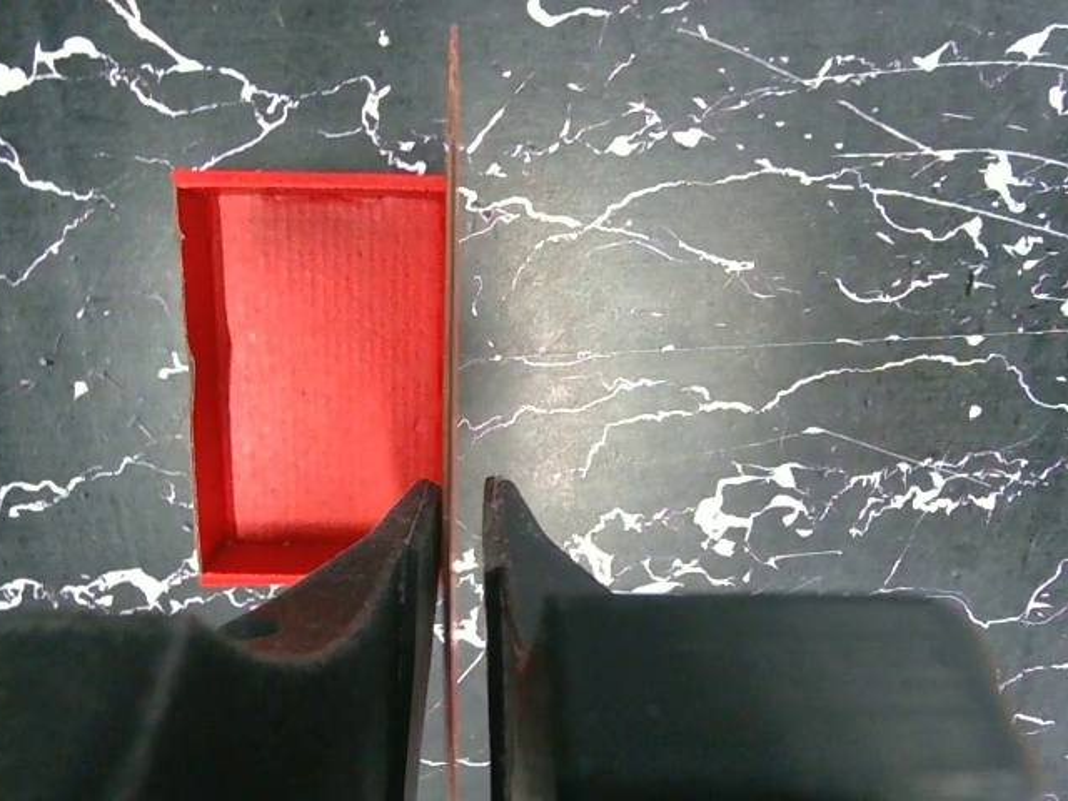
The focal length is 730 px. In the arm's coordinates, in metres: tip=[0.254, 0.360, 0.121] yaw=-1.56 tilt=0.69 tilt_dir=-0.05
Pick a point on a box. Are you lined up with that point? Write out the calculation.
Box: at (311, 246)
Going straight down, the gripper lands at: (454, 405)
Offset right in the picture ≈ -0.045 m
Offset up in the picture ≈ 0.053 m
Picture right, in the arm's axes = (cos(yaw), sin(yaw)) = (cos(-1.56), sin(-1.56)) = (0.011, -1.000)
Picture up, in the arm's axes = (-sin(yaw), cos(yaw)) = (1.000, 0.011)
Move = offset right × picture right + offset up × picture up = -0.045 × (0.011, -1.000) + 0.053 × (1.000, 0.011) = (0.053, 0.046) m
New position = tip + move = (0.254, 0.360) + (0.053, 0.046) = (0.307, 0.406) m
Distance to move = √(0.053² + 0.046²) = 0.070 m
Lined up (within 0.02 m)? 0.070 ≥ 0.02, so no
